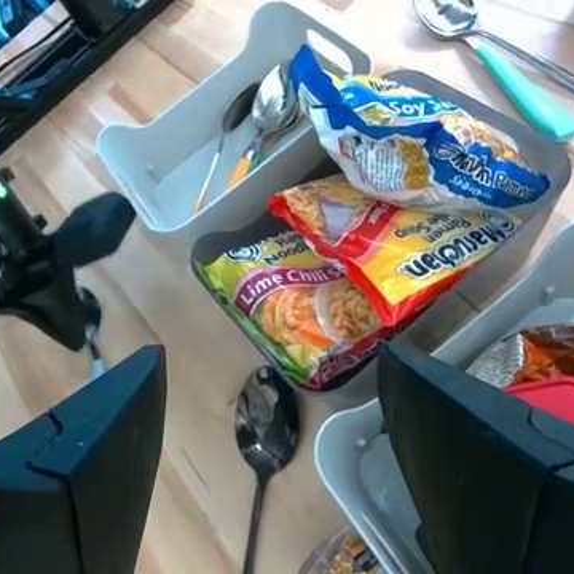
[request] my fingertips and the black spoon seen at [265, 407]: how far apart? No need to be exact.
[reply] 23 cm.
[request] What lateral offset separates the blue utensil handle seen at [546, 114] from the gripper's fingertips? No need to be exact.
[reply] 21 cm right.
[request] Does pointing the jaws straight at the blue utensil handle seen at [546, 114] require an upward or a downward shift in the gripper camera image?
[reply] Up.
[request] How far ahead along the tool axis is the blue utensil handle seen at [546, 114] from the TCP? No need to be exact.
[reply] 28 cm.
